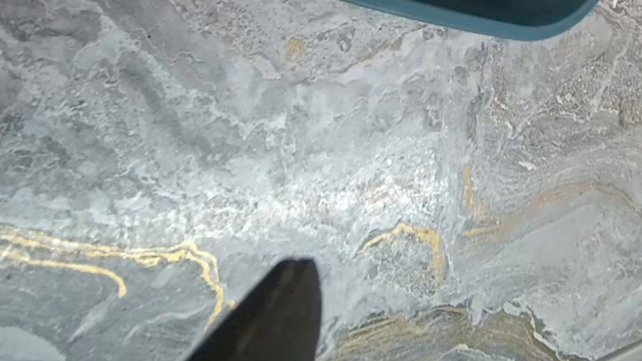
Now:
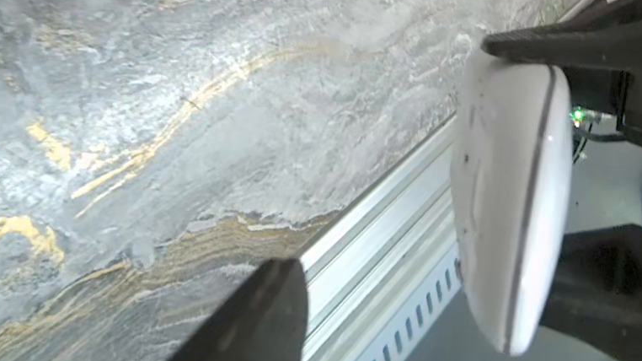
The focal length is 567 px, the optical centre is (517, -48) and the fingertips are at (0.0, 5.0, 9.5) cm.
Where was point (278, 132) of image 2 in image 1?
[577, 255]
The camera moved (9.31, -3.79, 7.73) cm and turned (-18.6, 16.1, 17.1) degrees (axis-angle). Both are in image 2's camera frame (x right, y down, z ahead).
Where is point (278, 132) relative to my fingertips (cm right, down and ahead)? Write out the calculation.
In image 1: (577, 255)
Lens distortion: small
Corrected for the turn = (577, 255) rotated by (18.6, -16.1, -17.1) degrees = (471, 43)
Shift in x = 471 − 278 = 193 px
Pixels from centre = 471 − 517 = -46 px
Depth = (focal length × move right − pixels from centre × move ahead) ÷ shift = (567 × 9.31 − (-46) × 7.73) ÷ 193 = (5278.77 − (-355.58)) ÷ 193 = 5634.35 ÷ 193 = 29.2 cm
Right of the camera ≈ -12.3 cm
Down from the camera ≈ 8.6 cm
From the fingertips = (right, down, depth) − fingertips = (-12.3, 8.6, 29.2) − (0.0, 5.0, 9.5) = (-12.3, 3.6, 19.7) cm
If I closed now, would that point be between the fingertips? no
